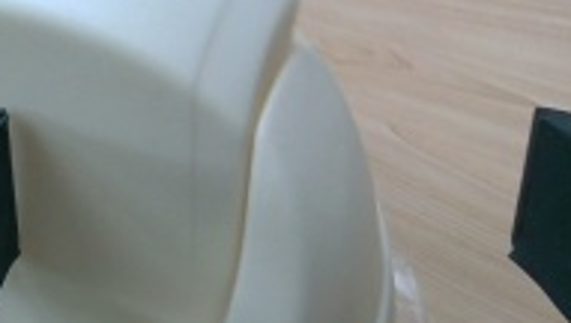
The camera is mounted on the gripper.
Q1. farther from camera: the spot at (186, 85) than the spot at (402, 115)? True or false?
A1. false

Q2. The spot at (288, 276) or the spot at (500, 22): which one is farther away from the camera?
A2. spot at (500, 22)

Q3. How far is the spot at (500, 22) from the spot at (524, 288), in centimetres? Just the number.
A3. 18.6

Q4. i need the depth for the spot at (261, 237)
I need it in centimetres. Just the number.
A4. 11.2

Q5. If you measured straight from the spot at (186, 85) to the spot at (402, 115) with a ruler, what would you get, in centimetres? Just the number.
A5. 25.6

